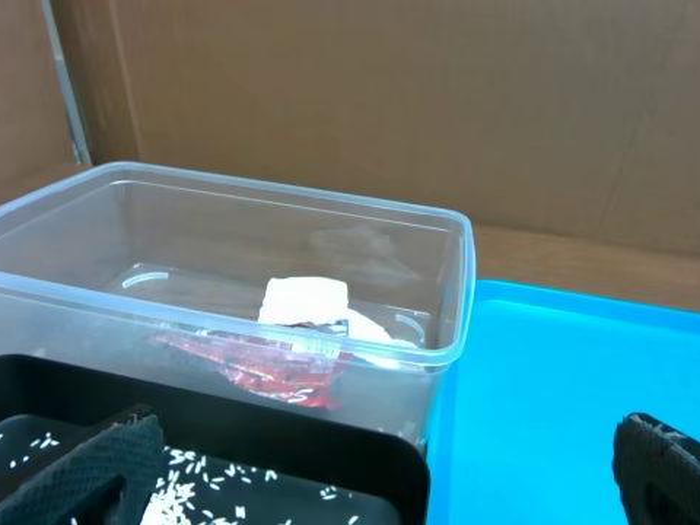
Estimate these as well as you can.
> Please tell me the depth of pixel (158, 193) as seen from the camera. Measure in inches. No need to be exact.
Estimated at 17 inches.
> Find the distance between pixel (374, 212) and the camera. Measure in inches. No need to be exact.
Close to 15 inches.
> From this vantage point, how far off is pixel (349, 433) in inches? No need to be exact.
10 inches, roughly.
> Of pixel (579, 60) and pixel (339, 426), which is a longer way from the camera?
Pixel (579, 60) is further away.
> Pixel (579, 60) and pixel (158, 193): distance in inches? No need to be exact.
Roughly 18 inches in a straight line.
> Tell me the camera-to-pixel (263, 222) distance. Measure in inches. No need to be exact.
About 17 inches from the camera.
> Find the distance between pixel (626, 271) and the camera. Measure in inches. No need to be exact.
About 20 inches.
